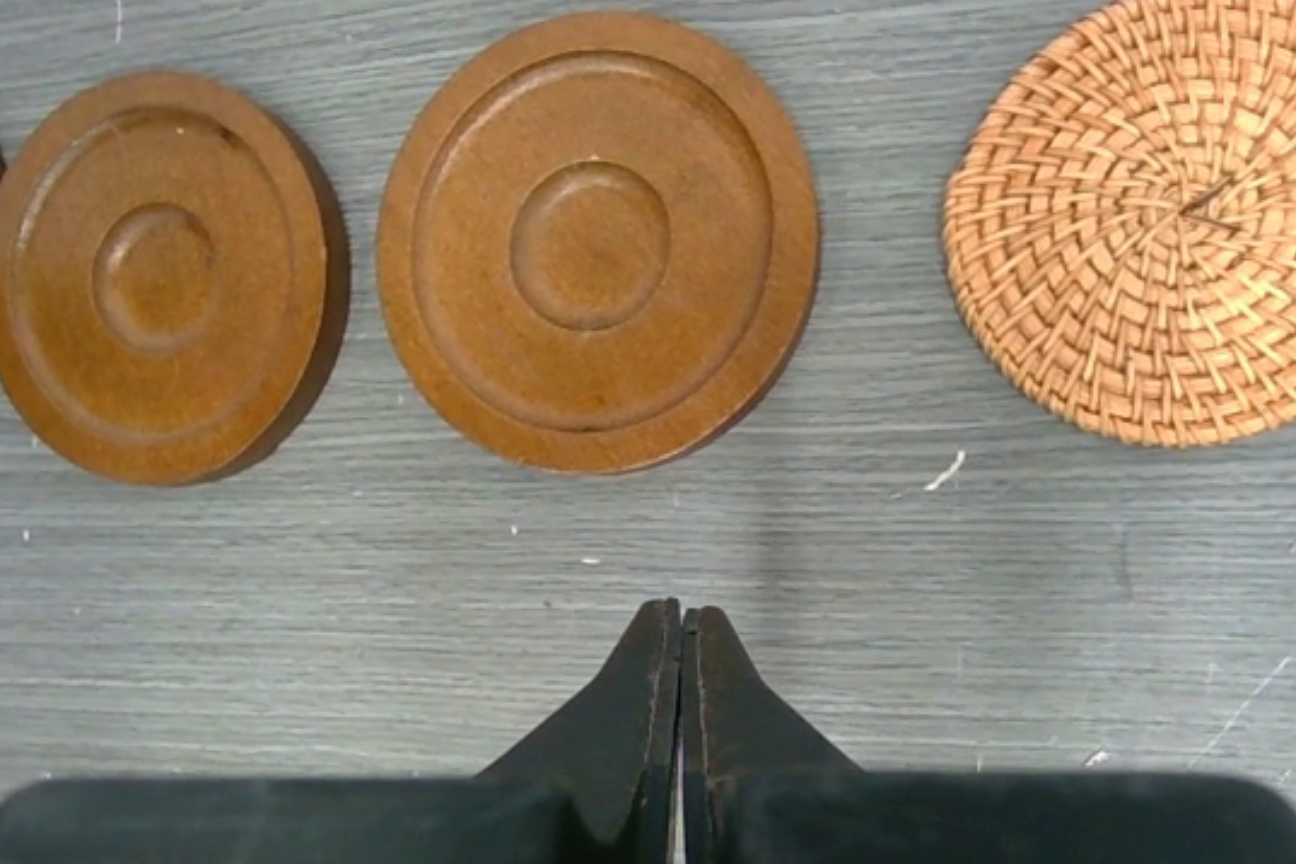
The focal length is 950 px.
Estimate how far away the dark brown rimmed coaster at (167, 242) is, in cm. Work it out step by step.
True size ≈ 10.8 cm
Edge pixels: (164, 73), (164, 483)
Size in the image = 483 − 73 = 410 px
Depth = focal length × true size ÷ size in the image = 950 × 10.8 ÷ 410 = 25.0 cm
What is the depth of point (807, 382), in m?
0.22
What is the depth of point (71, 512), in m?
0.27
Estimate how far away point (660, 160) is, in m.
0.22
